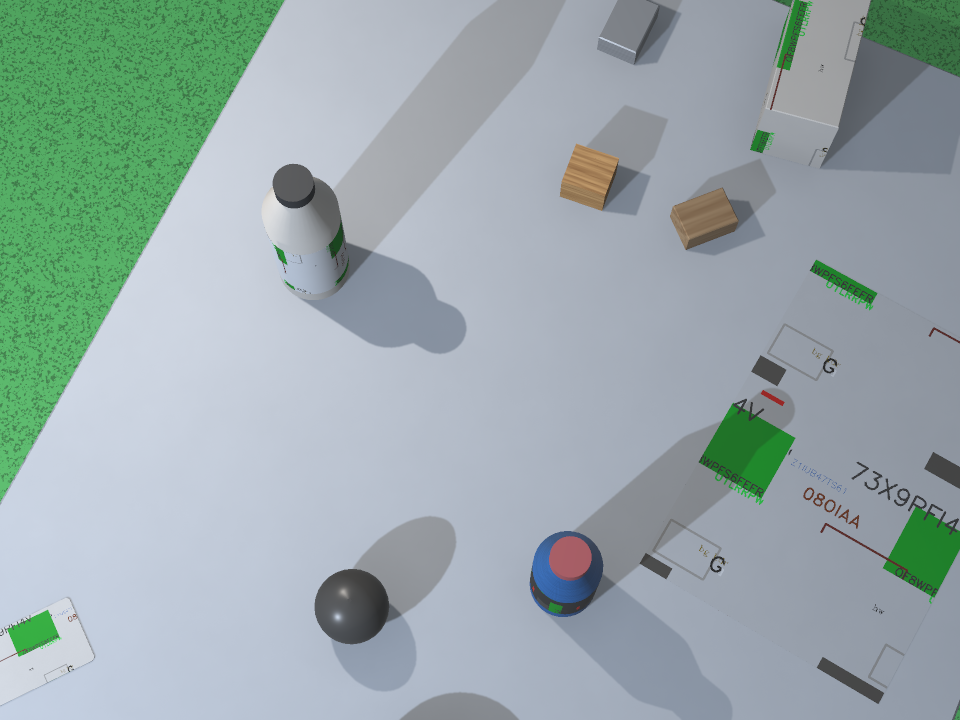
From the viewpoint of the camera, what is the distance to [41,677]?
1.31 meters

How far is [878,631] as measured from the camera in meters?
1.32

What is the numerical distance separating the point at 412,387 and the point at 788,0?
105.6cm

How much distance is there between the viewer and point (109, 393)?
54.18 inches

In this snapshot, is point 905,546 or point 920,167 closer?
point 905,546

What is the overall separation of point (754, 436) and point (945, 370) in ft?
0.55

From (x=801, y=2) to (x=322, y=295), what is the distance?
0.46 meters

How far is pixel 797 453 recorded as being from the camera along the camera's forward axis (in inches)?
53.67

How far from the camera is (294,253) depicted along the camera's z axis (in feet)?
4.26

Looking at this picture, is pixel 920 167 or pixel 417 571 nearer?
pixel 417 571

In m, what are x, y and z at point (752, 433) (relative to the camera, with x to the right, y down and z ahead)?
(0.218, 0.059, 1.368)

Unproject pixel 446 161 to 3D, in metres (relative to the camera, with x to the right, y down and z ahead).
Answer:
(-0.028, -0.167, 1.438)

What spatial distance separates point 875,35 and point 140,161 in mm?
947

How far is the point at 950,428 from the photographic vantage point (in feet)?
4.49

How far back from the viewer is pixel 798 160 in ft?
4.70

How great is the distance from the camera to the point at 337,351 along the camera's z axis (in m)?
1.39

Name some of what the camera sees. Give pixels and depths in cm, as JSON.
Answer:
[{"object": "bottle", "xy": [565, 573], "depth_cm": 122.0}, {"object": "ball", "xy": [351, 606], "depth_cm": 126.9}]
